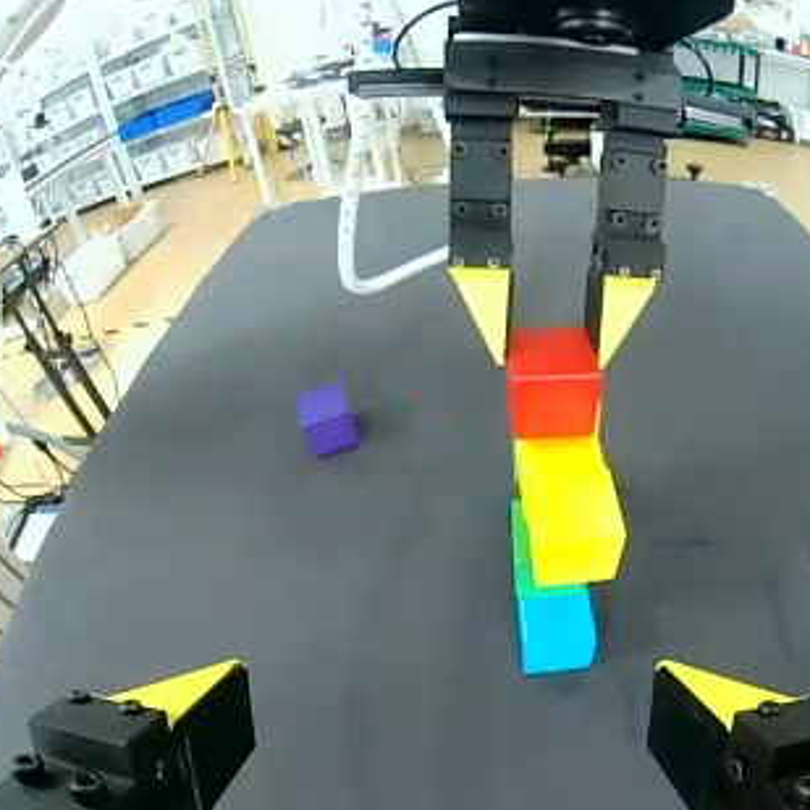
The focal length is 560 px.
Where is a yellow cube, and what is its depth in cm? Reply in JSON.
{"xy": [572, 509], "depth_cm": 18.5}
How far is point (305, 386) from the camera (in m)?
0.39
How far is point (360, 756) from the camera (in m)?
0.22
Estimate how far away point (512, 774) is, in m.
0.21
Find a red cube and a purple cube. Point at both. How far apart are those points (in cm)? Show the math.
Red cube: pixel (554, 384), depth ≈ 18.6 cm
Purple cube: pixel (328, 423), depth ≈ 32.2 cm
Offset across the image ≈ 11.2 cm
Depth offset = 32.2 − 18.6 = 13.6 cm
Total distance = √(offset across the image² + depth offset²) = √(11.2² + 13.6²) = 17.6 cm
